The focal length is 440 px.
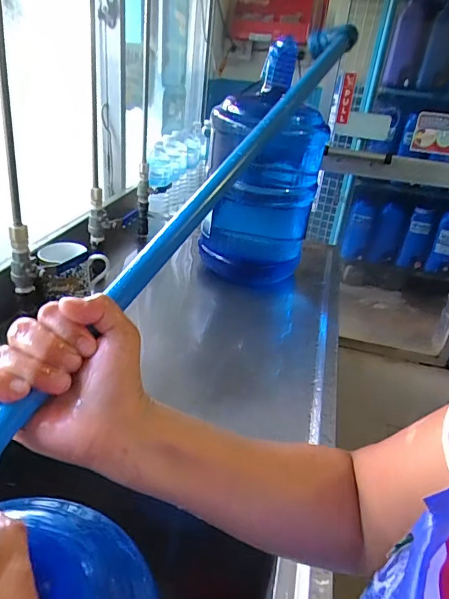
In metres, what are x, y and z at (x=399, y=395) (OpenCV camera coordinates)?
(0.899, 0.493, 2.246)

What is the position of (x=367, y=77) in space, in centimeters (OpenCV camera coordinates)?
(75.7, -117.1, 230.9)

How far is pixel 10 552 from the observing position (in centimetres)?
27.0

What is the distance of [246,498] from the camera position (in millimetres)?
307

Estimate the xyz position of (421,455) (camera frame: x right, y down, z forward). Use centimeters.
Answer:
(12.5, 9.9, 27.8)

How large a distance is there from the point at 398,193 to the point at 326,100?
0.880 m

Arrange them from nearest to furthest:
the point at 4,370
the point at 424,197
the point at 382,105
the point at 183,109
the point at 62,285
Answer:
the point at 4,370, the point at 62,285, the point at 183,109, the point at 382,105, the point at 424,197

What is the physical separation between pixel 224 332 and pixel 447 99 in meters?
1.978

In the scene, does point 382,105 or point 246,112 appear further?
point 382,105

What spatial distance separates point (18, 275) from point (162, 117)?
0.979 m

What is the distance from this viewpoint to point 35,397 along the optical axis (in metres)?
0.267

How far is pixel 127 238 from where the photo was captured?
112.9cm

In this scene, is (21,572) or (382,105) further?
(382,105)

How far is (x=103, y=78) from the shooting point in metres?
1.117

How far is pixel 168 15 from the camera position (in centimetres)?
148.7

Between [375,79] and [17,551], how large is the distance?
268.6 cm

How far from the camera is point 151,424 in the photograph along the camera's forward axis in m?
0.288

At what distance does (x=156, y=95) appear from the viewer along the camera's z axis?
1.387 meters

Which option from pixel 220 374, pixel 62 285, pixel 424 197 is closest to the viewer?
pixel 220 374

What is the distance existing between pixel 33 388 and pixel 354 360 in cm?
210.6

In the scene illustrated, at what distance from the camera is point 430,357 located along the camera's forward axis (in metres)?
2.141

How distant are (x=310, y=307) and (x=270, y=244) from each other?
0.856 ft

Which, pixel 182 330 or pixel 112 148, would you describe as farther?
pixel 112 148
